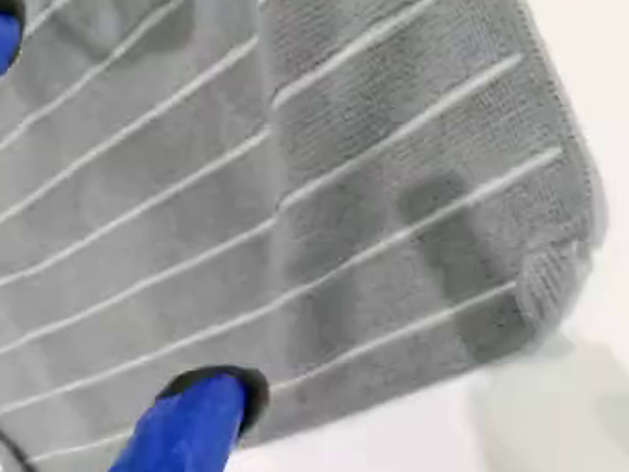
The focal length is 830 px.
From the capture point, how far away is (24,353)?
335mm

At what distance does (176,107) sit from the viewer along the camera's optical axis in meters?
0.269

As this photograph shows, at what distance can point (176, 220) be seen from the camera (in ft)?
0.909

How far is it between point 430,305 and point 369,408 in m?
0.037

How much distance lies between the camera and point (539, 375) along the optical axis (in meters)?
0.216

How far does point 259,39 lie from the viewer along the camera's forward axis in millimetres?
246

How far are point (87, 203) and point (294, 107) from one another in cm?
10.0

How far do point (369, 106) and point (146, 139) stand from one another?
0.087 meters

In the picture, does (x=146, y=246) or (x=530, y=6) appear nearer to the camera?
(x=530, y=6)

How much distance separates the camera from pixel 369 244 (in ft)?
0.770

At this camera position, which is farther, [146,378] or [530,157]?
[146,378]

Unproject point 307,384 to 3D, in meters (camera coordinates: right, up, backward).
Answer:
(-0.002, -0.045, -0.252)

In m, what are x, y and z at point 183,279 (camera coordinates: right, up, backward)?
(-0.044, -0.015, -0.279)

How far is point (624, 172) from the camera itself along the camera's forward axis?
20.1 centimetres

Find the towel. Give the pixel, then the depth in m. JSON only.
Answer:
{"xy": [249, 139], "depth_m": 0.253}

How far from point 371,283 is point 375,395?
3.3 centimetres

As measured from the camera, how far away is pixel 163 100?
0.272 metres
